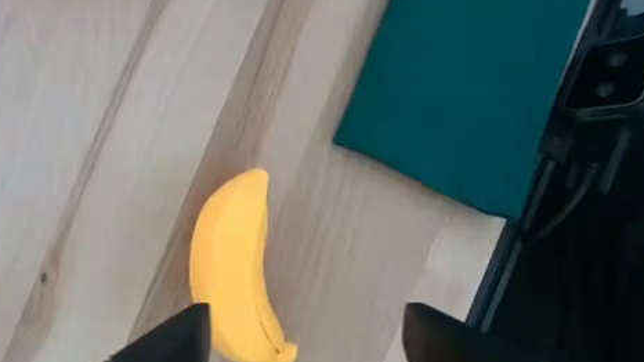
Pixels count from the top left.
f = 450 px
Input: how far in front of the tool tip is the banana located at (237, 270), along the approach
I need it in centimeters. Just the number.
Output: 8.8
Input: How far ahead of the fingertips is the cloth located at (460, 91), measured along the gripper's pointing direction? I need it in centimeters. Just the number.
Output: 16.3
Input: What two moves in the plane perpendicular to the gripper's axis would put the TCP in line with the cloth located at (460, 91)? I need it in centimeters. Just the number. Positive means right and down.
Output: [+9.4, -5.3]
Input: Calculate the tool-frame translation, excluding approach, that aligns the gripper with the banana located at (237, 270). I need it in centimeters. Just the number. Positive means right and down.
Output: [-2.5, +2.2]
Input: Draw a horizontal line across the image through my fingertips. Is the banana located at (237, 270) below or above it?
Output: above
